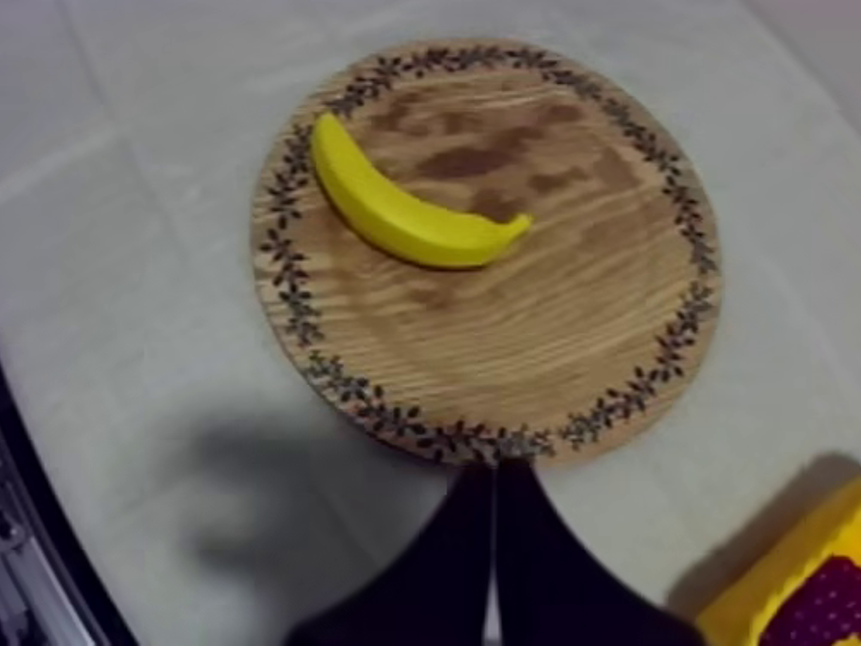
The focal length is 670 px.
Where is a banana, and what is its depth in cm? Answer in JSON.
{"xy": [435, 236], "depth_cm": 37.0}
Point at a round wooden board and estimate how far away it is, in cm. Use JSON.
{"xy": [523, 358], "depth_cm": 39.2}
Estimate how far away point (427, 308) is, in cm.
38.8
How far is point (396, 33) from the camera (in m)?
0.450
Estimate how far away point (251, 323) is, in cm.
36.0
